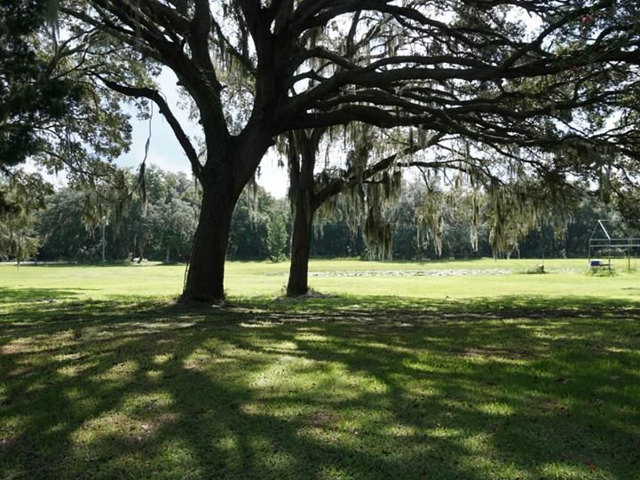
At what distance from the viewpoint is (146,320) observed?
9.39 metres

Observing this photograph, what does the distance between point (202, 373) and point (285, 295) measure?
36.0 ft

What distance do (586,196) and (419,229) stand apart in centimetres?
716

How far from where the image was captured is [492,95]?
1252 centimetres

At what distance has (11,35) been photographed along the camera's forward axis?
5.51 metres

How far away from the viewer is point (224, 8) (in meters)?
13.7

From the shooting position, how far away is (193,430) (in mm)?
3932

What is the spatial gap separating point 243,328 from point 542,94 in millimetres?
7262

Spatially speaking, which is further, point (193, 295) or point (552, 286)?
point (552, 286)

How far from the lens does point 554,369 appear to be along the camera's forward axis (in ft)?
17.9

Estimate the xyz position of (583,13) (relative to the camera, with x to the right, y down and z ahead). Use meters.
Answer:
(3.90, -3.34, 7.94)

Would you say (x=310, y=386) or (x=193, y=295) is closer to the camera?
(x=310, y=386)

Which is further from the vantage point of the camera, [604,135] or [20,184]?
[20,184]

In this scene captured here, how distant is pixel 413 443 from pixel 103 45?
44.8ft

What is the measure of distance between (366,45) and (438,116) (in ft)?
17.3

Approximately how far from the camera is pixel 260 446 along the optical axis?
11.9 feet

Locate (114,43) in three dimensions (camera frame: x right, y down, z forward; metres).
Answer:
(-4.81, -4.60, 13.02)

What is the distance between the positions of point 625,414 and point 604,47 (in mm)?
6117

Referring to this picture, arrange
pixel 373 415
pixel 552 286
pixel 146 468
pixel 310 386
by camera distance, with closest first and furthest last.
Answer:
pixel 146 468, pixel 373 415, pixel 310 386, pixel 552 286

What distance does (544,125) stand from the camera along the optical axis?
35.8ft

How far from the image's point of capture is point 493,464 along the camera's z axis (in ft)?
10.9

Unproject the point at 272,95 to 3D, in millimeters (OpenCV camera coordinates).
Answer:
(-976, -2975, 11290)

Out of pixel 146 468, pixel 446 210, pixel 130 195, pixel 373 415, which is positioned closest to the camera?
pixel 146 468
